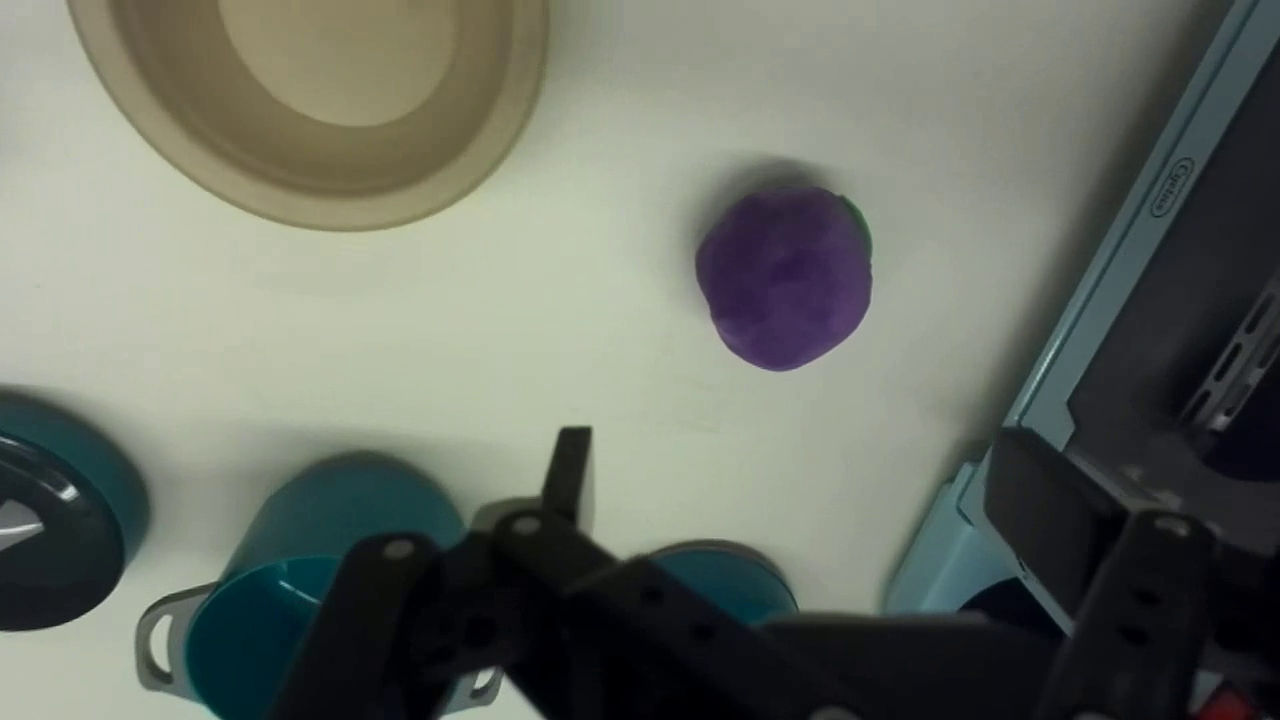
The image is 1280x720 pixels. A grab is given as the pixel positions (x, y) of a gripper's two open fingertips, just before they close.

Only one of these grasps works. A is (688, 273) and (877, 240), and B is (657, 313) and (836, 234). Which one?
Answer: A

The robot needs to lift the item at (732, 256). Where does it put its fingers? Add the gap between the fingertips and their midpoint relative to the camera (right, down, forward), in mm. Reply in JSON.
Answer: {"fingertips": [[706, 338], [863, 195]], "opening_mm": 90, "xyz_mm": [60, -41, 318]}

